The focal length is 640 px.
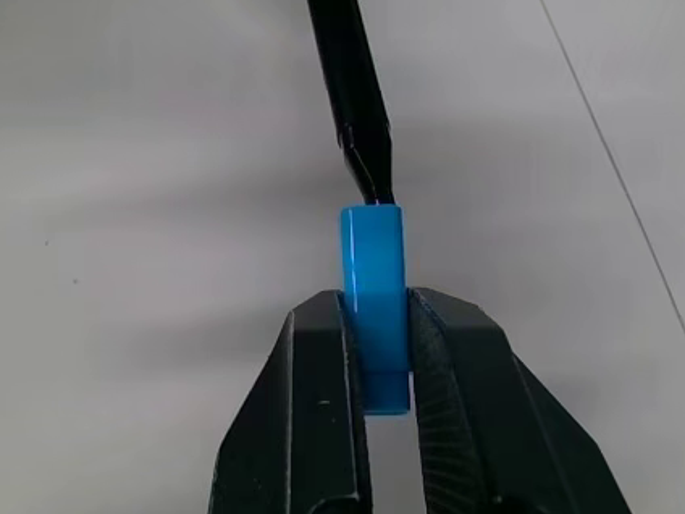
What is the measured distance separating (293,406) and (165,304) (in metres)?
0.125

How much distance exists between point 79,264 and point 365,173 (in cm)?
10.5

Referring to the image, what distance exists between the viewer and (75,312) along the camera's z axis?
0.175 meters

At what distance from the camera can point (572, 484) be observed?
2.53 inches

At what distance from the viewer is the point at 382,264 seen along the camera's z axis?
98 millimetres

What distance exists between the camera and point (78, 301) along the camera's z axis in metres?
0.177

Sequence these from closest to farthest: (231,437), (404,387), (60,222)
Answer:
1. (231,437)
2. (404,387)
3. (60,222)

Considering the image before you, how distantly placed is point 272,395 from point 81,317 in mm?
124

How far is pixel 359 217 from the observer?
0.328 ft

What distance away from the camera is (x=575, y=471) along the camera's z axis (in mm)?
66

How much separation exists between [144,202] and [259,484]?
0.486 ft

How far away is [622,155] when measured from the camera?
0.923 feet

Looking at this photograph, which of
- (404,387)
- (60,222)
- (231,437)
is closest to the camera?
(231,437)

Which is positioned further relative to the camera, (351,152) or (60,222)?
(60,222)

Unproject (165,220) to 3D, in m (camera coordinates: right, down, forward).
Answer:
(-0.055, -0.011, 0.194)

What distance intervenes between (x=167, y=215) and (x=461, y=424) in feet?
0.480

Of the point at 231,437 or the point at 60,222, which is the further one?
the point at 60,222

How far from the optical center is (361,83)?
0.125 m

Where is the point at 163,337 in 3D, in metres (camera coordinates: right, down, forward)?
(-0.052, 0.023, 0.180)

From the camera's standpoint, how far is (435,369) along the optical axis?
0.081 metres

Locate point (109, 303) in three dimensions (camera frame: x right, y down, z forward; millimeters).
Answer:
(-68, 13, 179)
